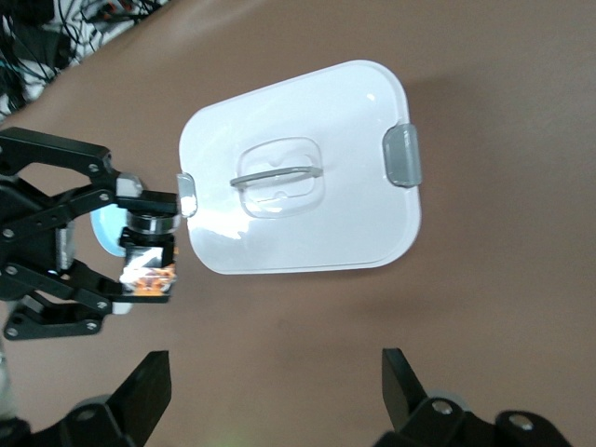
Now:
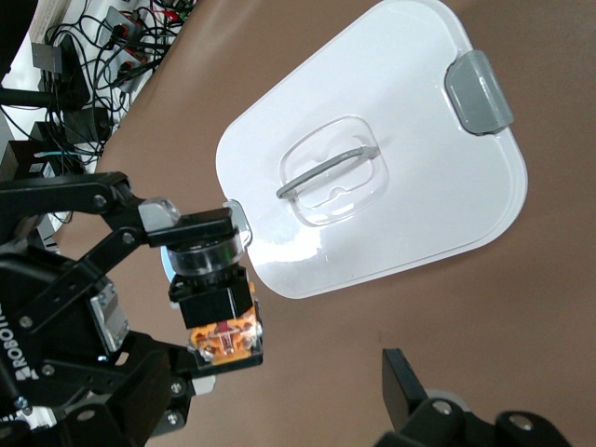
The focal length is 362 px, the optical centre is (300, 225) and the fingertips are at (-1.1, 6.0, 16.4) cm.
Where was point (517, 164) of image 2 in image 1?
[415, 213]
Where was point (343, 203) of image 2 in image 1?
[282, 205]
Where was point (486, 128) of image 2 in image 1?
[402, 183]
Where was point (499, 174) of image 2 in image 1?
[401, 217]
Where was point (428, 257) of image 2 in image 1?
[334, 265]
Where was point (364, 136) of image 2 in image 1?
[314, 157]
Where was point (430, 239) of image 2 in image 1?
[339, 252]
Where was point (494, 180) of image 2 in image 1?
[396, 220]
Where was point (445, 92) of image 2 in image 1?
[382, 147]
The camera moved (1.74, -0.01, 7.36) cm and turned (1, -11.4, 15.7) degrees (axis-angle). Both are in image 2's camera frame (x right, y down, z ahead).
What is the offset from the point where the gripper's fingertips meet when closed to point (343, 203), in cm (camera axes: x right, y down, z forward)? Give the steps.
In image 1: (282, 205)
Lens distortion: small
Corrected for the turn = (282, 205) rotated by (-1, 11.4, -15.7) degrees = (350, 207)
Parallax in x = 350 - 343 = 7 px, too small to triangulate
Depth: about 38.3 cm
Right of the camera = (x - centre x) * depth / focal length = (343 - 300) * 38.3 / 362 = 4.5 cm
Down from the camera = (y - centre y) * depth / focal length = (203 - 225) * 38.3 / 362 = -2.3 cm
Offset = (right, down, depth) - fingertips = (4.5, -2.3, 38.3) - (-1.1, 6.0, 16.4) = (5.6, -8.3, 21.9) cm
Between the fingers? no
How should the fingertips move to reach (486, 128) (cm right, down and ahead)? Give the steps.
In image 1: (402, 183)
Lens distortion: small, but the parallax is too slight for a reliable depth
Depth: about 28.8 cm
Right of the camera: about 15.0 cm
Down from the camera: about -7.7 cm
Offset = (right, down, depth) - fingertips = (15.0, -7.7, 28.8) - (-1.1, 6.0, 16.4) = (16.1, -13.7, 12.4) cm
Between the fingers? no
